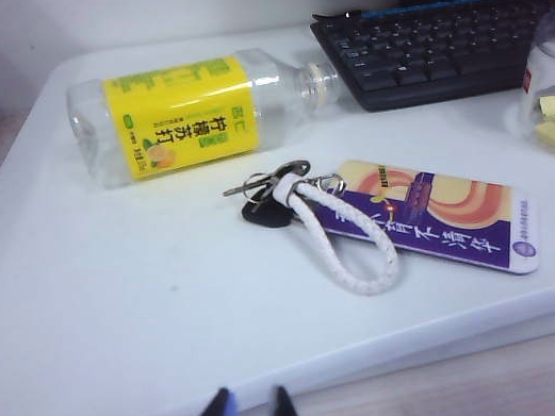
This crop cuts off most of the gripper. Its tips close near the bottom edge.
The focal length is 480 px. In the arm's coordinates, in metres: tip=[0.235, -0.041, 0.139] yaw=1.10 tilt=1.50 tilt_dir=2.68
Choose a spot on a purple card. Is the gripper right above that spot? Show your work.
Purple card: pixel (438, 215)
Spot straight below the gripper: below the image
Gap right in the image ≈ 0.074 m
Gap up in the image ≈ 0.153 m
Image right, in the arm's axes = (cos(yaw), sin(yaw)) = (cos(1.10), sin(1.10)) = (0.454, 0.891)
Image up, in the arm's axes = (-sin(yaw), cos(yaw)) = (-0.891, 0.454)
Move = gap right × image right + gap up × image up = 0.074 × (0.454, 0.891) + 0.153 × (-0.891, 0.454) = (-0.103, 0.135) m
New position = tip + move = (0.235, -0.041) + (-0.103, 0.135) = (0.132, 0.094) m
Length of the move = √((-0.103)² + 0.135²) = 0.170 m
Lined up (within 0.02 m)? 0.170 ≥ 0.02, so no
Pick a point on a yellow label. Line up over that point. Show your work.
Yellow label: pixel (182, 115)
Spot straight below the gripper: below the image
Gap right in the image ≈ -0.067 m
Gap up in the image ≈ 0.215 m
Image right, in the arm's axes = (cos(yaw), sin(yaw)) = (cos(1.10), sin(1.10)) = (0.454, 0.891)
Image up, in the arm's axes = (-sin(yaw), cos(yaw)) = (-0.891, 0.454)
Move = gap right × image right + gap up × image up = -0.067 × (0.454, 0.891) + 0.215 × (-0.891, 0.454) = (-0.222, 0.038) m
New position = tip + move = (0.235, -0.041) + (-0.222, 0.038) = (0.013, -0.003) m
Length of the move = √((-0.222)² + 0.038²) = 0.225 m
Already lined up (within 0.02 m)? 0.225 ≥ 0.02, so no
